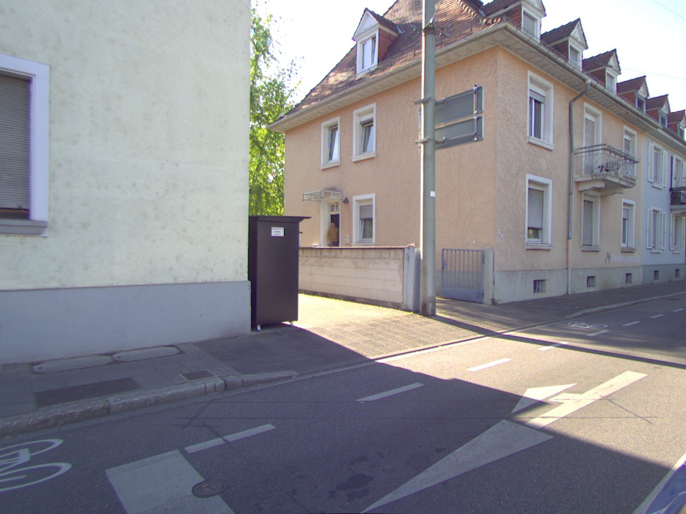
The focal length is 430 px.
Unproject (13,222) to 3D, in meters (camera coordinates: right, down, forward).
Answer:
(-3.96, -0.41, 5.22)

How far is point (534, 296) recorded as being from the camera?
13.2 metres

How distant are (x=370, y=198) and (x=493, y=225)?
550 centimetres

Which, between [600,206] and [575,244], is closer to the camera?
[575,244]

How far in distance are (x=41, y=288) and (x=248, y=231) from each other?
9.62 ft

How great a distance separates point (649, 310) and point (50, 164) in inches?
541

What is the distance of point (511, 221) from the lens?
12.5 m

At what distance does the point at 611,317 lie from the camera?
10230 millimetres

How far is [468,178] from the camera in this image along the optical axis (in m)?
12.7

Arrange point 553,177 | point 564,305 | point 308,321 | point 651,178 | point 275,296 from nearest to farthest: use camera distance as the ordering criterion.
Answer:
point 275,296 → point 308,321 → point 564,305 → point 553,177 → point 651,178

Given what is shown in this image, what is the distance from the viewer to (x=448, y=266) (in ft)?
43.5

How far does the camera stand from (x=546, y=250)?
13851 mm

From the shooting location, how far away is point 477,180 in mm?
12488

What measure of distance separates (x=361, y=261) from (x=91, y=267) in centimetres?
673

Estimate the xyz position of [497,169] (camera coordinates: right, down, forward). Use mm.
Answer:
(4382, -2389, 11955)

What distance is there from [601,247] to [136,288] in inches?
659

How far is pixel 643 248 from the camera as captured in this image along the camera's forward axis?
19.9 m

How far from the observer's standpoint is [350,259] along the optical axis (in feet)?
38.5

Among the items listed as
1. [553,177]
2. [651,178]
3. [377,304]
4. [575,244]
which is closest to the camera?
[377,304]

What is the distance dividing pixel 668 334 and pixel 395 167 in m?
9.41

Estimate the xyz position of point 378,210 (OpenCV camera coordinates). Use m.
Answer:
(1.33, -1.67, 15.79)

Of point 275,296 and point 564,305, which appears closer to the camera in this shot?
point 275,296
